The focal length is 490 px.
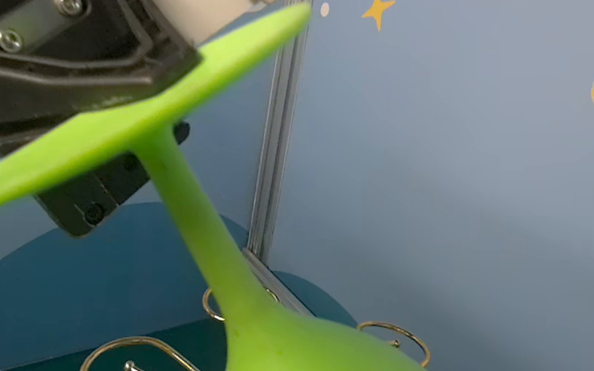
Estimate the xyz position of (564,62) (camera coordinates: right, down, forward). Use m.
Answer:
(0.263, -0.113, 0.484)

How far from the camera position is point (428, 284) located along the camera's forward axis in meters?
0.64

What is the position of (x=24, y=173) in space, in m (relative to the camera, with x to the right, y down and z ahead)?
(-0.047, -0.002, 0.084)

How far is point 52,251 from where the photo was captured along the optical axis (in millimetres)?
734

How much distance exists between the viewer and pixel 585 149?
0.47 meters

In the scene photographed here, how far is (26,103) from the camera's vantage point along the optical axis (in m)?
0.13

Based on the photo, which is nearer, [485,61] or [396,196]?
[485,61]

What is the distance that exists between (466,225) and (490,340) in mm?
128

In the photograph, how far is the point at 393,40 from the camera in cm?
66.3

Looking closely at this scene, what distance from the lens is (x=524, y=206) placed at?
525 millimetres

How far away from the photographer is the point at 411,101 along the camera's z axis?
2.105 ft

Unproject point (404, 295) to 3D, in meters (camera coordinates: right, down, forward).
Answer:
(0.148, 0.140, 0.669)

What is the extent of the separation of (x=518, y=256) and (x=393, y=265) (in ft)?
0.61

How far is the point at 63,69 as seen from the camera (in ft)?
0.41

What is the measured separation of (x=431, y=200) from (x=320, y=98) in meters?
0.26

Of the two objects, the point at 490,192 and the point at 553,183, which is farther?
the point at 490,192

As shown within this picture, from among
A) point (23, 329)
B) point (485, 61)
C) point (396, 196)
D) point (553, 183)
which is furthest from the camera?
point (23, 329)

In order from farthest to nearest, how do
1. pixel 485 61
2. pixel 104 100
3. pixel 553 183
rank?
1. pixel 485 61
2. pixel 553 183
3. pixel 104 100

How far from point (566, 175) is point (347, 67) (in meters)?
0.36

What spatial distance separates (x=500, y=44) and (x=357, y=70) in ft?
0.75

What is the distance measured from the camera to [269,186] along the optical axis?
0.90 m

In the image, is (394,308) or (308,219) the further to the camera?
(308,219)

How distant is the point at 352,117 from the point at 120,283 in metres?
0.46
